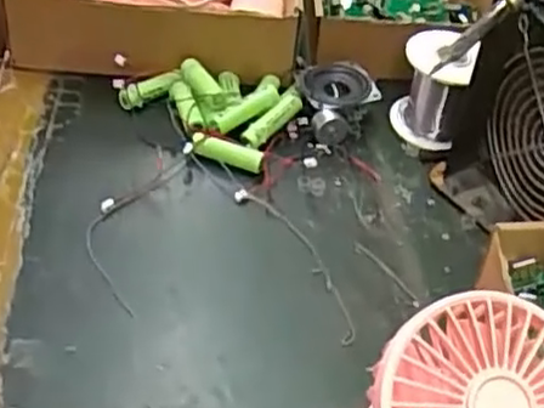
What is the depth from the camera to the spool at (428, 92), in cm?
58.8
